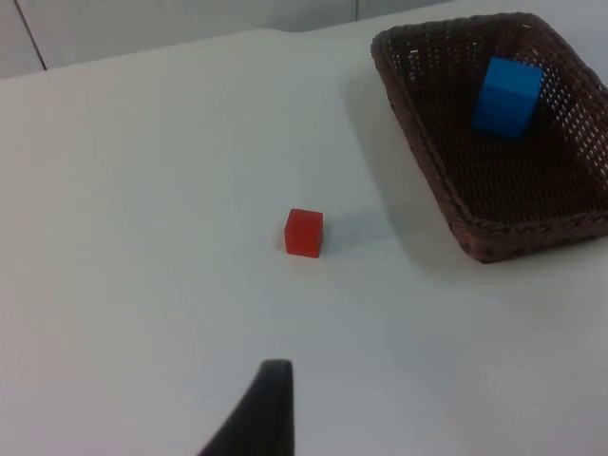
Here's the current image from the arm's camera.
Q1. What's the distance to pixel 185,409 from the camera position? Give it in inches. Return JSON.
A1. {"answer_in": 16.2}

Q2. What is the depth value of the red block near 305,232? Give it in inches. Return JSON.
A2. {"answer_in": 18.9}

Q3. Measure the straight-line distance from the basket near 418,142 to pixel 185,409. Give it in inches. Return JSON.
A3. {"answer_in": 11.1}

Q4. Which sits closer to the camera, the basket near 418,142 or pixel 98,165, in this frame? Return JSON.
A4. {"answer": "basket near 418,142"}

